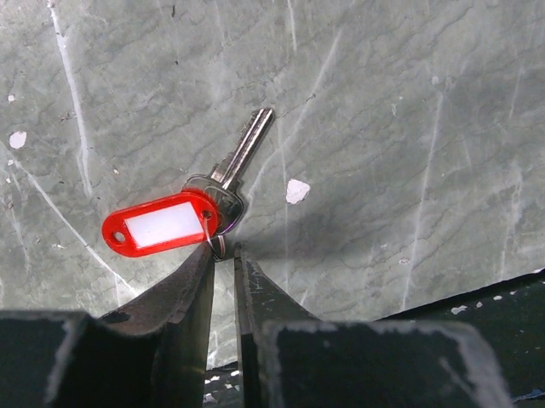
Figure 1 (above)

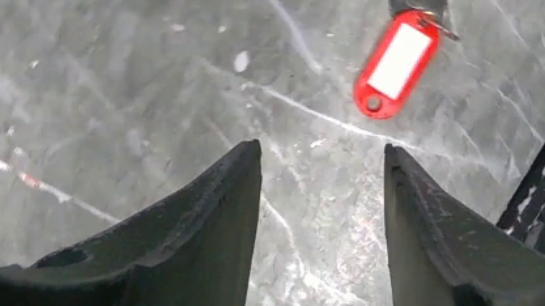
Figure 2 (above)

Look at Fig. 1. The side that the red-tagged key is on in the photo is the left.
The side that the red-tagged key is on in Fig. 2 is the right.
